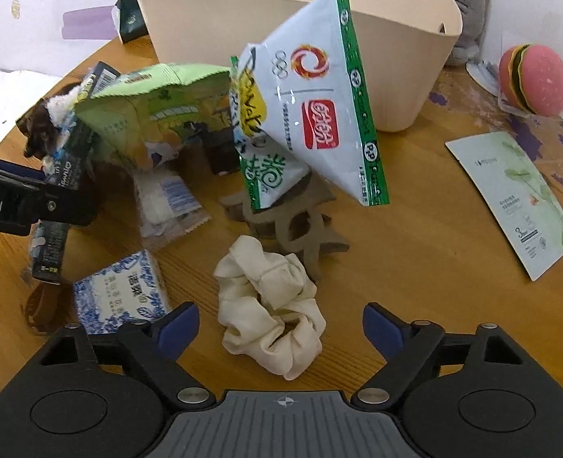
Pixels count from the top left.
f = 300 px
Q1. Give an estimate of the distance between the face-mask sachet at <516, 194> and the blue-patterned tissue pack at <120, 290>.
A1. 0.339m

Q2. how far the beige bin at <233, 24> from point <465, 45>
A2. 0.332m

Q3. If you measured from the camera, how much farther would the face-mask sachet at <516, 194> be than the blue-patterned tissue pack at <120, 290>?
A3. 0.063m

Q4. Can you see whether point <164, 181> or point <465, 45> is farther from the camera?
A4. Point <465, 45>

Q5. Tell which is farther away: point <413, 97> or point <391, 14>.
A5. Point <391, 14>

Q6. For the log: distance between point <499, 24> and point <397, 296>?
A6. 0.438m

Q7. does the beige bin at <233, 24> sit closer to the lens than point <499, 24> does
True or false?
A7. True

